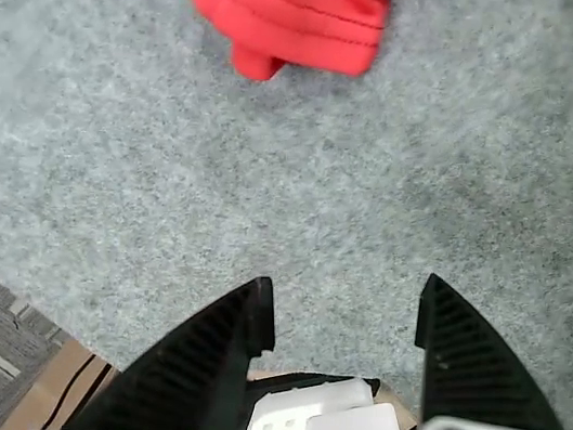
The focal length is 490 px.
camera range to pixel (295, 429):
235mm
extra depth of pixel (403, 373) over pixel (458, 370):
146mm
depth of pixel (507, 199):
206mm
